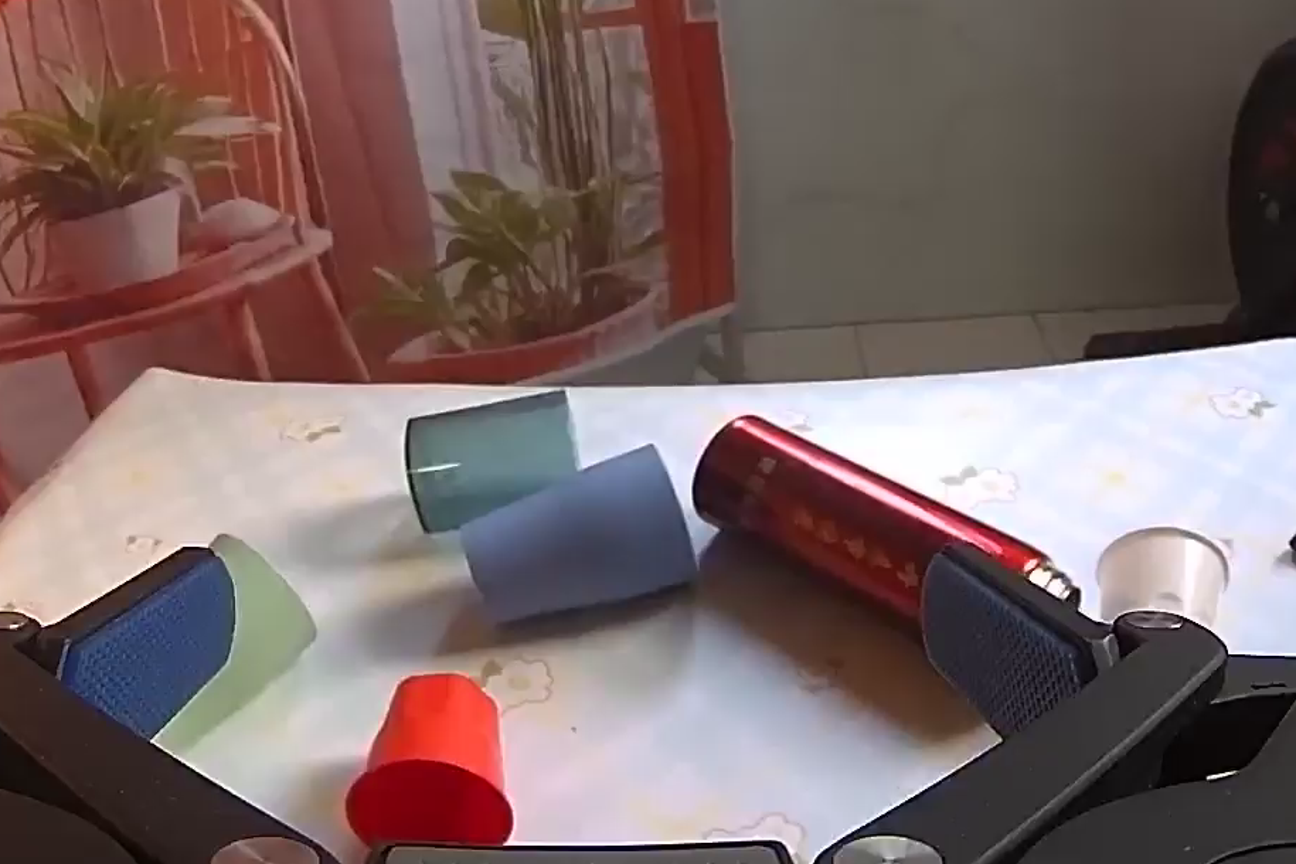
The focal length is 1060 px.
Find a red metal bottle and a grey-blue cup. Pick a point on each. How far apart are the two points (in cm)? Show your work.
Red metal bottle: at (765, 482), depth: about 51.6 cm
Grey-blue cup: at (608, 533), depth: about 50.0 cm
Gap across the image: about 8.1 cm
Depth gap = 51.6 - 50.0 = 1.6 cm
Distance = sqrt(gap across the image^2 + depth gap^2) = sqrt(8.1^2 + 1.6^2) = 8.3 cm
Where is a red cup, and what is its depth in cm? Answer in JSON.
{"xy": [427, 782], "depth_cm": 37.8}
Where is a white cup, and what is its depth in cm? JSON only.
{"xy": [1174, 571], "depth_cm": 40.2}
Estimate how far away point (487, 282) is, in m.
1.24
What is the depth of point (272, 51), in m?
1.02
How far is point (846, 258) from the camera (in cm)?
165.0
